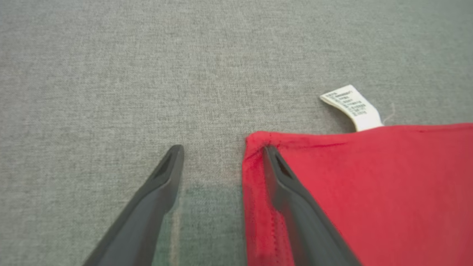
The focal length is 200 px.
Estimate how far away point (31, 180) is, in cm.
9.4
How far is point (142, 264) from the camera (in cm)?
6.2
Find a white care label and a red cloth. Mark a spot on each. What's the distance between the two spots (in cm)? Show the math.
White care label: at (343, 98), depth ≈ 11.8 cm
Red cloth: at (389, 177), depth ≈ 10.3 cm
Offset in the image plane ≈ 4.8 cm
Depth offset = 11.8 − 10.3 = 1.5 cm
Straight-line distance = √(offset in the image plane² + depth offset²) = √(4.8² + 1.5²) = 5.0 cm
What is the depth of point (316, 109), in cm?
11.6
